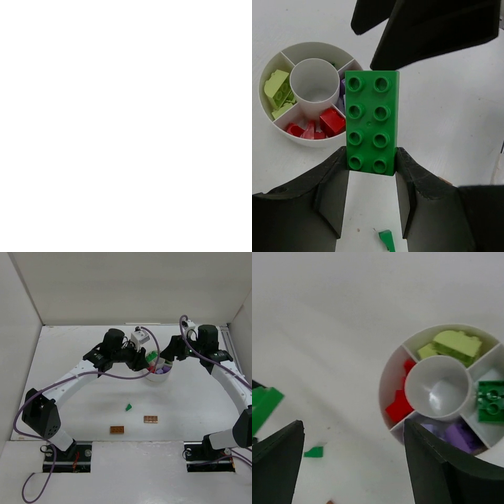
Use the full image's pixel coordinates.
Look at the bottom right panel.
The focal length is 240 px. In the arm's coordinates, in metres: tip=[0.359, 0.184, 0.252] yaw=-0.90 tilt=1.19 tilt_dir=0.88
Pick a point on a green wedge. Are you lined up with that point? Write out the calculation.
Green wedge: pixel (315, 452)
Where the gripper would land if it went straight down: (433, 443)
Gap right in the image ≈ -0.200 m
Gap up in the image ≈ -0.008 m
Image right, in the arm's axes = (cos(yaw), sin(yaw)) = (cos(-0.90), sin(-0.90)) = (0.622, -0.783)
Image up, in the arm's axes = (-sin(yaw), cos(yaw)) = (0.783, 0.622)
Move = gap right · image right + gap up · image up = -0.200 · (0.622, -0.783) + (-0.008) · (0.783, 0.622) = (-0.131, 0.152) m
Target = tip + move = (0.359, 0.184) + (-0.131, 0.152) = (0.228, 0.336) m
Length of the move = √((-0.131)² + 0.152²) = 0.201 m
Lined up (within 0.02 m)? 0.201 ≥ 0.02, so no
